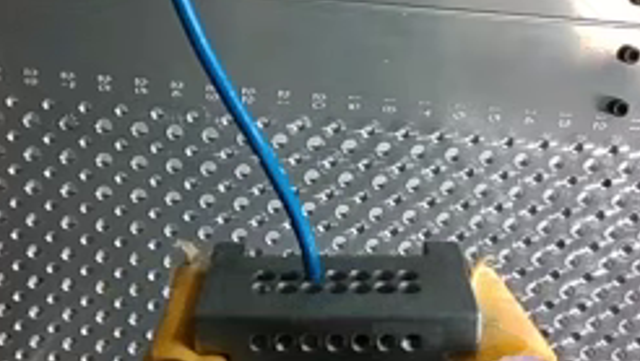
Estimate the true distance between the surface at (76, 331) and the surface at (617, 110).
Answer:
34.6 cm.
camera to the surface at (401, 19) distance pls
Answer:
42.6 cm.
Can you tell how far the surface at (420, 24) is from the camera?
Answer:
42.7 cm.
